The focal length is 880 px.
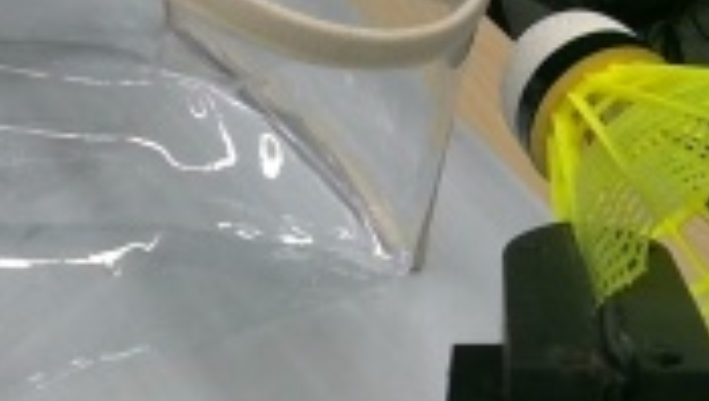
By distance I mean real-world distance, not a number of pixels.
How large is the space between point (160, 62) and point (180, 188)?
0.088m

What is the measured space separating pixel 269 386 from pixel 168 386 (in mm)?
38

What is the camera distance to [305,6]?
532 millimetres

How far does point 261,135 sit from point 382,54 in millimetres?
267

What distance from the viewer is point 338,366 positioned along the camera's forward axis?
1.202 feet

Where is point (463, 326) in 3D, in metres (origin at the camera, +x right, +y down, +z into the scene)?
(0.049, 0.056, 0.387)

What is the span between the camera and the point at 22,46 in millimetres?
467

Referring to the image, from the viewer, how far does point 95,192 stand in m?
0.414

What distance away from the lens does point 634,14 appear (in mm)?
1623

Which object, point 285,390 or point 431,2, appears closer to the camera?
point 431,2

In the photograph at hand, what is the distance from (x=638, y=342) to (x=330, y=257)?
0.330m

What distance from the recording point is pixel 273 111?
458 millimetres

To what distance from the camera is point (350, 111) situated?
0.471 metres

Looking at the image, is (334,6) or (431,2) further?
(334,6)

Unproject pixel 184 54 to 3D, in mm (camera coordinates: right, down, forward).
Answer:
(-86, -75, 485)

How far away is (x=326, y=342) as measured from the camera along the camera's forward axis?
374 mm

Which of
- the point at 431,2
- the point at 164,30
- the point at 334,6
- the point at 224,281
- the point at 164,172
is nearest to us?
the point at 431,2

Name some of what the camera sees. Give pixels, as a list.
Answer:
- clear bag [54, 107]
